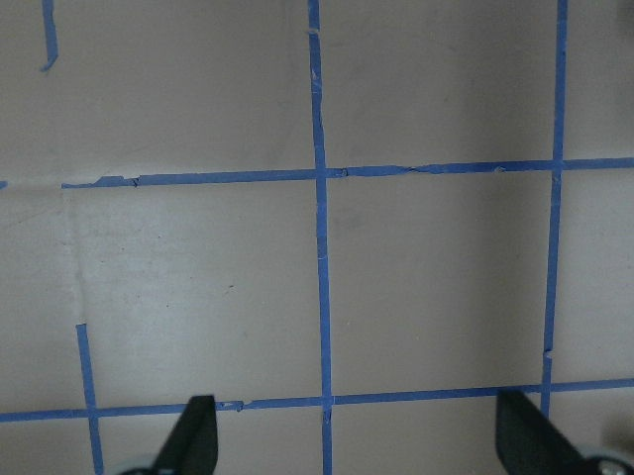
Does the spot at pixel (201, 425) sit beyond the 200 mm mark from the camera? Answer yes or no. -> No.
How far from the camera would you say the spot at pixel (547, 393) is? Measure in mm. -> 500 mm.
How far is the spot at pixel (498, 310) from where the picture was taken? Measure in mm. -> 481 mm.
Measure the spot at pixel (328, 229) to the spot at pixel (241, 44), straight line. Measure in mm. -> 193 mm.
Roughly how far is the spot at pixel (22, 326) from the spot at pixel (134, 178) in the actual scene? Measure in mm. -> 190 mm.
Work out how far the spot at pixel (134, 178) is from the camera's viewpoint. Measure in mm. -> 445 mm.
